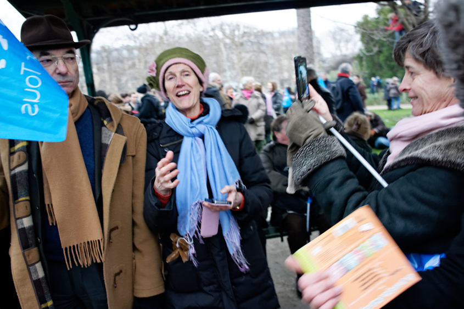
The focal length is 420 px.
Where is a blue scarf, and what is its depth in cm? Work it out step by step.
Pixel: (196, 177)
Edge pixels: (203, 99), (241, 270)
Apparent span = √((241 - 203)² + (270 - 99)²) = 175 px
Actual span ≈ 69.7 cm
Depth = focal length × actual span / apparent span = 420 × 69.7 / 175 = 167.3 cm
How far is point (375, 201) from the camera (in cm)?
106.1
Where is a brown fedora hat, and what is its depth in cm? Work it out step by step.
Pixel: (48, 34)
Edge pixels: (21, 28), (89, 41)
Apparent span = √((89 - 21)² + (41 - 28)²) = 69 px
Actual span ≈ 25.1 cm
Depth = focal length × actual span / apparent span = 420 × 25.1 / 69 = 152.8 cm
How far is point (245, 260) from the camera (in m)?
1.634
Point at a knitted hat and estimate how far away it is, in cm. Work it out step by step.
Pixel: (171, 60)
Edge pixels: (146, 77), (203, 60)
Apparent span = √((203 - 146)² + (77 - 60)²) = 59 px
Actual span ≈ 25.6 cm
Depth = focal length × actual span / apparent span = 420 × 25.6 / 59 = 182.2 cm
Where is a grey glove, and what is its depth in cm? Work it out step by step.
Pixel: (302, 126)
Edge pixels: (290, 165), (310, 99)
Apparent span = √((310 - 290)² + (165 - 99)²) = 69 px
Actual span ≈ 20.0 cm
Depth = focal length × actual span / apparent span = 420 × 20.0 / 69 = 121.7 cm
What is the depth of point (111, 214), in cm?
149.4
